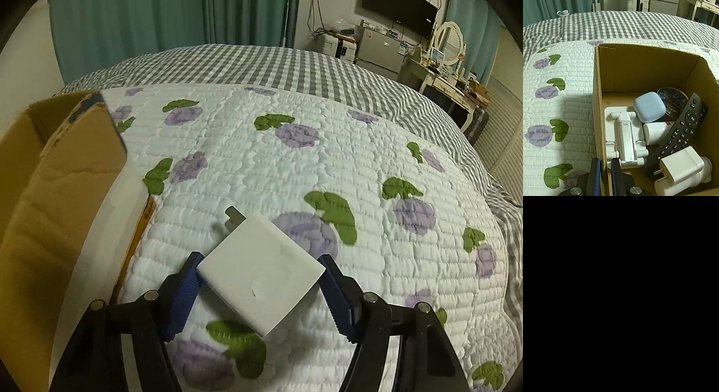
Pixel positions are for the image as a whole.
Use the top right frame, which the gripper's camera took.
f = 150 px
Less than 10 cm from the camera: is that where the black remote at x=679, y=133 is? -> no
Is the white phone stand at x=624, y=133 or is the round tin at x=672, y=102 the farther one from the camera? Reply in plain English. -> I think the round tin.
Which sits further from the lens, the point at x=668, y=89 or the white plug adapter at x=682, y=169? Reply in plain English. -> The point at x=668, y=89 sits farther back.
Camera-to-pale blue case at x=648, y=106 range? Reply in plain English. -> Its depth is about 24 cm.
